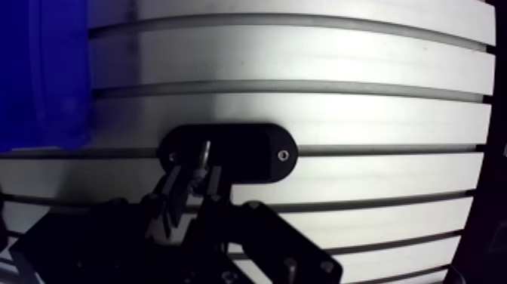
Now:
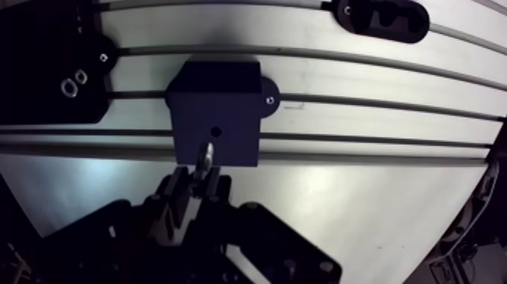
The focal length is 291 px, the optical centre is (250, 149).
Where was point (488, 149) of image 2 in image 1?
[446, 270]
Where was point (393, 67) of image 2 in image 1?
hidden
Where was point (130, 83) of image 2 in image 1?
[16, 225]
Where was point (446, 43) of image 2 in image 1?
[338, 166]
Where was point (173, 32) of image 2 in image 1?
[33, 185]
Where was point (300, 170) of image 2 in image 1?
out of view
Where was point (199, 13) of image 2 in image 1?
[47, 168]
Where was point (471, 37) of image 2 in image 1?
[384, 145]
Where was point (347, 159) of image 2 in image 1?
out of view
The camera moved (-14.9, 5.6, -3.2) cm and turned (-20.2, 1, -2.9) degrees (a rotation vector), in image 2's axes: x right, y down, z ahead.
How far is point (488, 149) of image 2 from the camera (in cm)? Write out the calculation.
Match in image 1: (446, 270)
Lens distortion: too large to triangulate
Depth by eye: about 34.3 cm
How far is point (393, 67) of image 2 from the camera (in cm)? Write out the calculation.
Match in image 1: hidden, so can't triangulate
Depth by eye: about 27.6 cm
